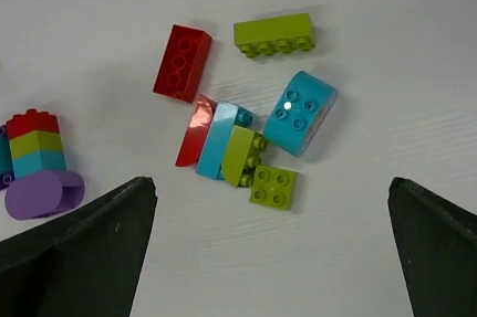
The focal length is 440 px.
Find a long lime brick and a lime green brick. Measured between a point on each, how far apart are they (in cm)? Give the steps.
Long lime brick: pixel (38, 139), depth ≈ 39.5 cm
Lime green brick: pixel (284, 33), depth ≈ 34.8 cm
Gap across the image ≈ 23.9 cm
Depth gap = 39.5 - 34.8 = 4.7 cm
Straight-line distance = sqrt(gap across the image^2 + depth gap^2) = sqrt(23.9^2 + 4.7^2) = 24.4 cm
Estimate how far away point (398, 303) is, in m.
0.329
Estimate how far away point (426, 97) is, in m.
0.344
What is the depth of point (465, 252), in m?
0.090
